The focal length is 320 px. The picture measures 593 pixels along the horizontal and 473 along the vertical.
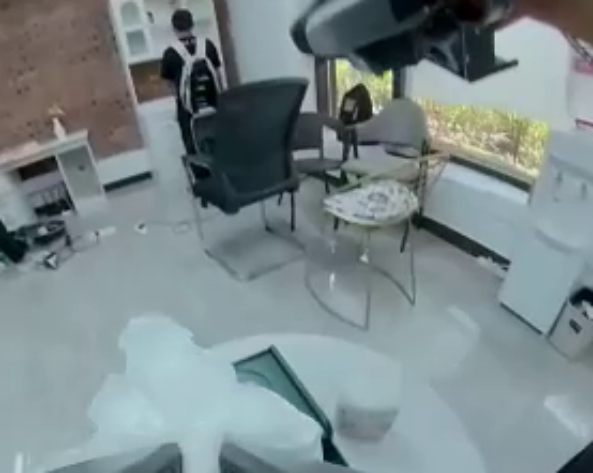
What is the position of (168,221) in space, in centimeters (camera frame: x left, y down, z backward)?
(108.5, -15.2, -263.4)

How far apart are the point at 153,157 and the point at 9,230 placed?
1.841 m

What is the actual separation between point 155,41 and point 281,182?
2.590 meters

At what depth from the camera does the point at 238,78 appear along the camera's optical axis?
4055 millimetres

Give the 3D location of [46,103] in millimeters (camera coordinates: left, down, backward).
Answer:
(2644, -1631, -2822)

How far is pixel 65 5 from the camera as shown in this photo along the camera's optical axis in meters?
2.558

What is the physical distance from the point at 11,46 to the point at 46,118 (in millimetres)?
908

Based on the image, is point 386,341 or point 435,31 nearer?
point 435,31

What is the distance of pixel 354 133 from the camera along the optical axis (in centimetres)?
232.3

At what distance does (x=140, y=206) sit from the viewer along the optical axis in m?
2.977

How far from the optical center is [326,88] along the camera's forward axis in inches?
134.07

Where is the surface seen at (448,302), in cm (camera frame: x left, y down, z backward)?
(-83.6, 33.5, -176.4)

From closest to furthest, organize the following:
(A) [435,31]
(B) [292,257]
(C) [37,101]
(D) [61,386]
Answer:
1. (A) [435,31]
2. (D) [61,386]
3. (B) [292,257]
4. (C) [37,101]

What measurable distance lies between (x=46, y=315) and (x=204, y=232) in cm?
131.6

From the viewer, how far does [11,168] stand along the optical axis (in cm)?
233.3

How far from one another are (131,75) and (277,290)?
302.8cm

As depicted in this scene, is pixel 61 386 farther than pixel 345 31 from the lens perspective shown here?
Yes

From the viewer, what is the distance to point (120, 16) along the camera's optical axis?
2788 mm

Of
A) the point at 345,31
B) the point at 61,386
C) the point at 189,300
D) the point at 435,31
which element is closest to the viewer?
the point at 345,31

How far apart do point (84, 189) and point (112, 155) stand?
2.277 ft

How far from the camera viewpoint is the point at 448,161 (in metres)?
2.490

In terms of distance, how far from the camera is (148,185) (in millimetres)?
3519

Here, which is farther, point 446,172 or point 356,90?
point 356,90
